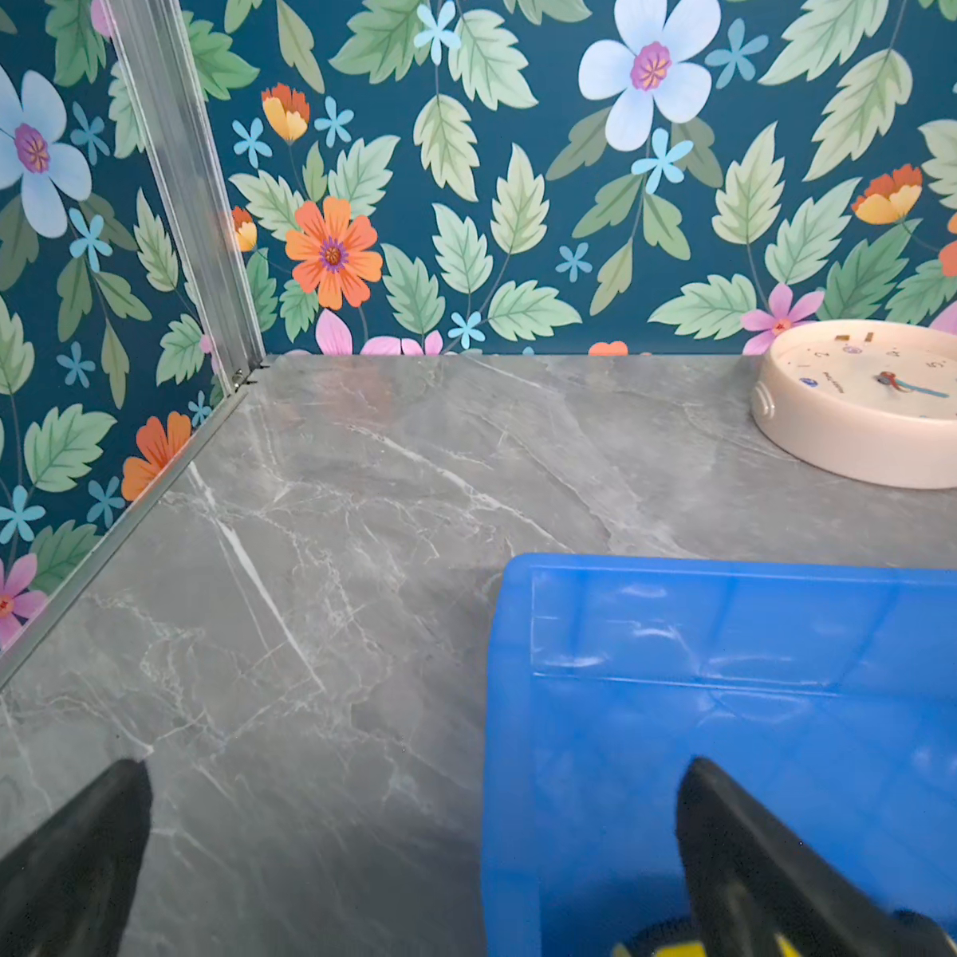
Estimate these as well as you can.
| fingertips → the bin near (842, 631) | 170mm |
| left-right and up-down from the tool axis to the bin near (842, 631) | 147mm to the right and 36mm down |
